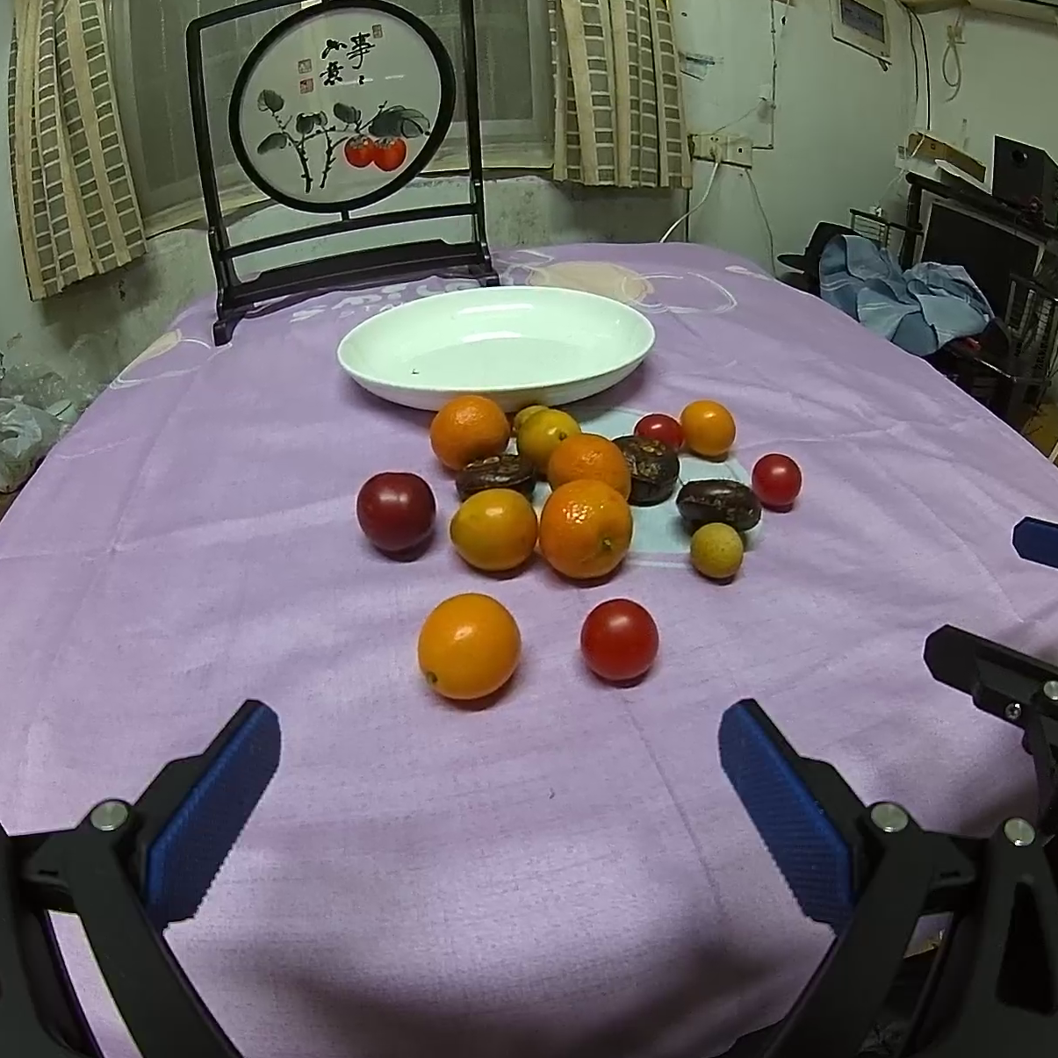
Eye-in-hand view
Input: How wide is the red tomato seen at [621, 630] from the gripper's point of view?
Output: roughly 1.1 inches
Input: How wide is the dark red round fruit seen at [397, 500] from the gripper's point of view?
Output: roughly 1.5 inches
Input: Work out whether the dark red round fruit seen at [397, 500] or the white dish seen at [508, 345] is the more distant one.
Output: the white dish
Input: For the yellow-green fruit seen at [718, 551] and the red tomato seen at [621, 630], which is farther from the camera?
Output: the yellow-green fruit
